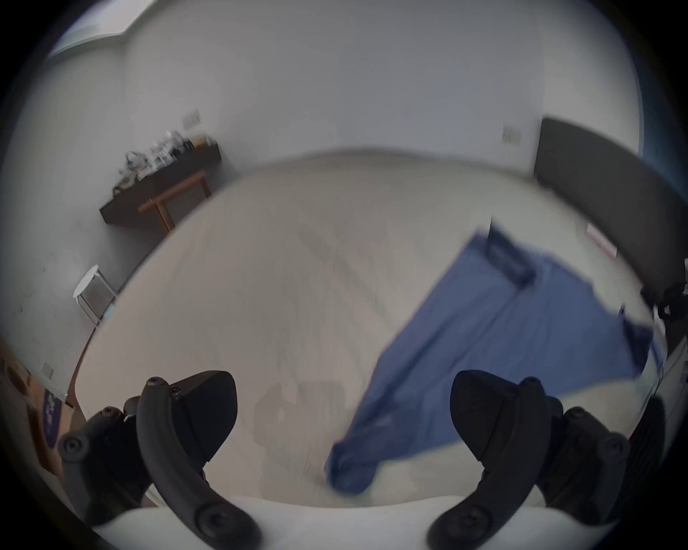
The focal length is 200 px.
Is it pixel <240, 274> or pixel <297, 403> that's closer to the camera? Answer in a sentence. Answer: Pixel <297, 403> is nearer the lens.
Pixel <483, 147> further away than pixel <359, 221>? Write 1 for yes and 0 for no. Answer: 1
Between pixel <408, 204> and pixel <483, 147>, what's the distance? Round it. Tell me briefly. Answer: Straight line: 0.97 m.
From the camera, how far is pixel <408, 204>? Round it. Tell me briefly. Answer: Around 0.62 m.
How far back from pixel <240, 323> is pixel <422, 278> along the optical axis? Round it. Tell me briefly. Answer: Close to 0.06 m.
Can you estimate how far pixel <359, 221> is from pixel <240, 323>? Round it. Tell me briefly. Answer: Looks like 0.39 m.
